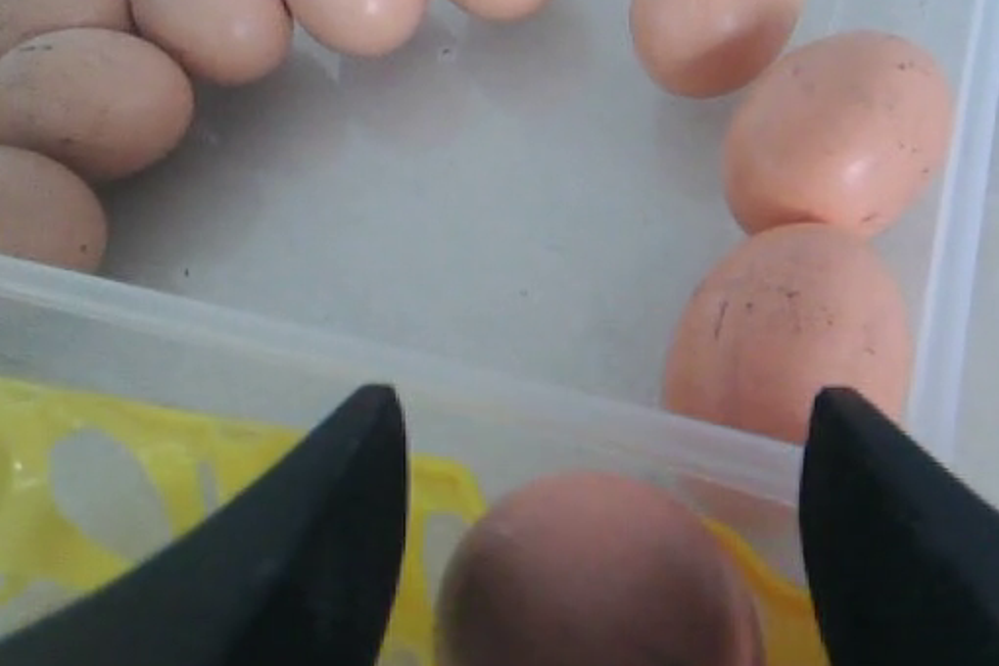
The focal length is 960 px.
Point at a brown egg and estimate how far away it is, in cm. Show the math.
Position in the image: (600, 600)
Edge pixels: (443, 589), (747, 589)
Apparent size = 747 - 443 = 304 px
Physical size ≈ 3.8 cm
Distance = focal length × physical size / apparent size = 960 × 3.8 / 304 = 12.0 cm
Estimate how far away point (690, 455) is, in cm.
14.3
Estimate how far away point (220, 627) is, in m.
0.068
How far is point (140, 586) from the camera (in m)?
0.074
